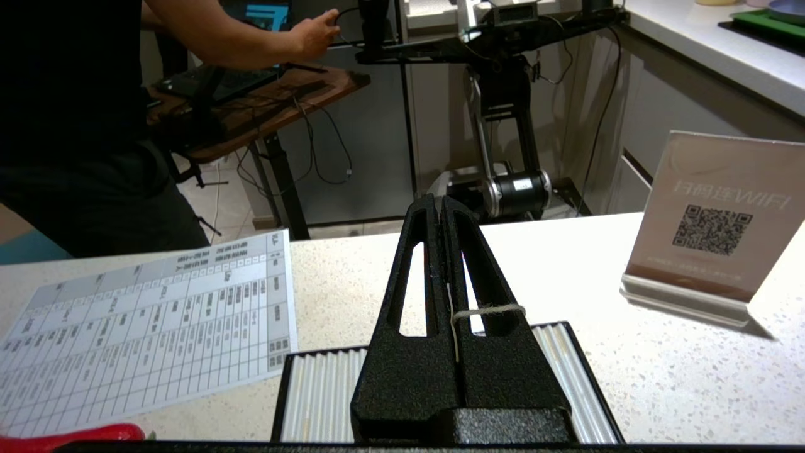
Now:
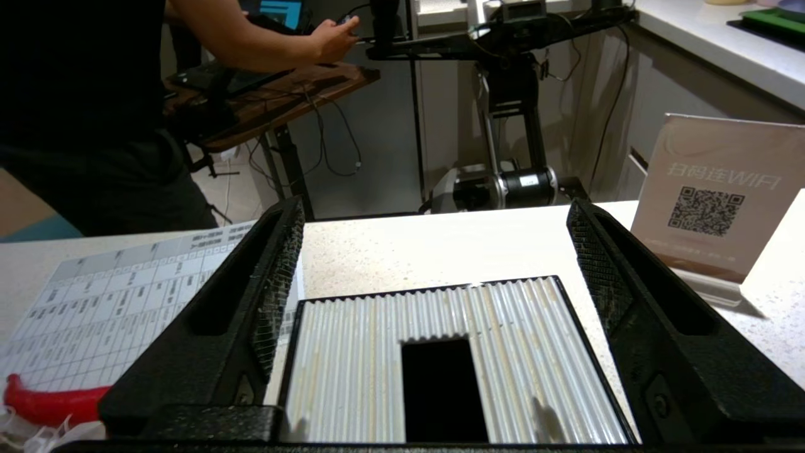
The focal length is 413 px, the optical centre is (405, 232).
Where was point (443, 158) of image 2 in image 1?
[435, 161]
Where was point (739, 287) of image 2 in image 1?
[746, 306]
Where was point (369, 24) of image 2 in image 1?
[358, 27]
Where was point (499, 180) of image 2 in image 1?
[493, 184]
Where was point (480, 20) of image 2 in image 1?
[471, 23]
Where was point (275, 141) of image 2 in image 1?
[265, 148]
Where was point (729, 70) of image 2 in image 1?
[722, 73]
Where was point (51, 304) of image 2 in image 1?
[27, 335]
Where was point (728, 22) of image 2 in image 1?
[719, 24]
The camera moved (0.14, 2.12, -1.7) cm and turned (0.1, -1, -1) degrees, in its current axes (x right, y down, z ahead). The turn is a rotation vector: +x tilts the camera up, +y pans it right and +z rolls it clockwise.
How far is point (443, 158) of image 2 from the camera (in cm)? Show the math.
Match in image 1: (435, 161)
Lens distortion: small
Without the rotation = (435, 161) rotated by (-0.1, 1, 1) degrees = (443, 162)
Shift in y = 162 - 158 = 4 px, too small to triangulate
Estimated depth ≈ 179.6 cm
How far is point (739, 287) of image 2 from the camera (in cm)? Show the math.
Match in image 1: (746, 306)
Lens distortion: small
Without the rotation = (746, 306) rotated by (-0.1, 1, 1) degrees = (757, 314)
Shift in y = 314 - 287 = 27 px
Pixels from centre = 314 - 232 = 82 px
Depth = (focal length · move down - pixels from centre · move ahead) / shift = (413 · 2.12 - 82 · (-1.7)) / 27 = (875.56 - (-139.4)) / 27 = 1014.96 / 27 = 37.6 cm
